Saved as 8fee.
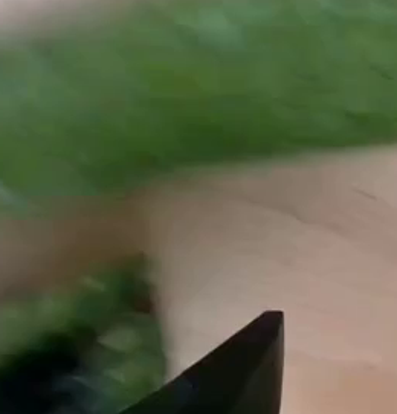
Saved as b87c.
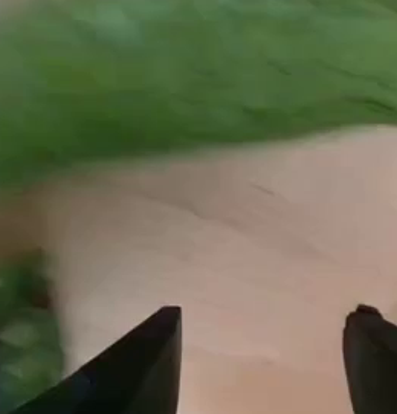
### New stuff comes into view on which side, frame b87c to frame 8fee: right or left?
left

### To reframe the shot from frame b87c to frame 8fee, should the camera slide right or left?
left

